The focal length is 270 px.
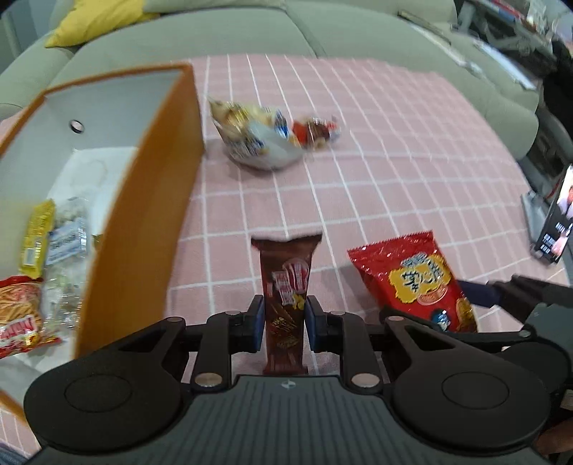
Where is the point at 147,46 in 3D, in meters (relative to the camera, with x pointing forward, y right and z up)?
(0.439, -0.329, 0.454)

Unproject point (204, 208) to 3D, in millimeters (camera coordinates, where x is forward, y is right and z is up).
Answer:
(260, -84, 31)

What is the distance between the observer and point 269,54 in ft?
1.473

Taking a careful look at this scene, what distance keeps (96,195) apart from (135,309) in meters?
0.185

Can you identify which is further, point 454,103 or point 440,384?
point 454,103

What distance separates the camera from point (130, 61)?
0.413 meters

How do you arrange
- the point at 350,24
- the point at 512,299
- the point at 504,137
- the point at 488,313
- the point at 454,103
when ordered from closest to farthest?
the point at 512,299
the point at 488,313
the point at 454,103
the point at 350,24
the point at 504,137

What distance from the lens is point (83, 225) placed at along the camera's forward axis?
220 millimetres

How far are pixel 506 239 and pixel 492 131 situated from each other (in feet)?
0.986

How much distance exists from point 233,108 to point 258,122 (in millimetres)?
49

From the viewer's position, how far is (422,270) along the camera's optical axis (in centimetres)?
19.7

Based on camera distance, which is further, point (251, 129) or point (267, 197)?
point (267, 197)

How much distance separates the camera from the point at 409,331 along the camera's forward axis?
0.085 metres

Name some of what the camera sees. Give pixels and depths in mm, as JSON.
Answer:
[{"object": "slim brown snack bar", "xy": [285, 286], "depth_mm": 134}]

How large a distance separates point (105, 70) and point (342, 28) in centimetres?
62.5

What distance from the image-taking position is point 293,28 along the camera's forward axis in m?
0.551

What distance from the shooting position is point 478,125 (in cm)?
41.7

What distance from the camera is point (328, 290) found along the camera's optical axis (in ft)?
0.781
